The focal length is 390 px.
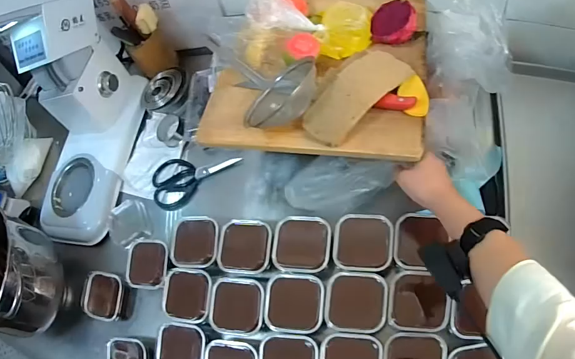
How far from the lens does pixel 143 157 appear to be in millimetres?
778

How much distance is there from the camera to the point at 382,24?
1.871 feet

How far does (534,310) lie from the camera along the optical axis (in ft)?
0.92

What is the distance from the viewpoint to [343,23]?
1.894ft

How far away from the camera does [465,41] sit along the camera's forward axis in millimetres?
481

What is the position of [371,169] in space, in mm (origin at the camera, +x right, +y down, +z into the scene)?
(125, -15, 565)

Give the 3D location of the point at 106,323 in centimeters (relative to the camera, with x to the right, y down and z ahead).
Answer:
(-35.2, 26.6, 63.6)

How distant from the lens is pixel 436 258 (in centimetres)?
40.0

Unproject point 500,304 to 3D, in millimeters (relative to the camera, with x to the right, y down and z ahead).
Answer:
(204, 124, 319)

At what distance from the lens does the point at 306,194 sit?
1.909ft

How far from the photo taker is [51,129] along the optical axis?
954 millimetres

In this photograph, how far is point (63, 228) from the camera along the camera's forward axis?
73.6cm

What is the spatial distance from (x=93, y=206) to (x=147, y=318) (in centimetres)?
26.9
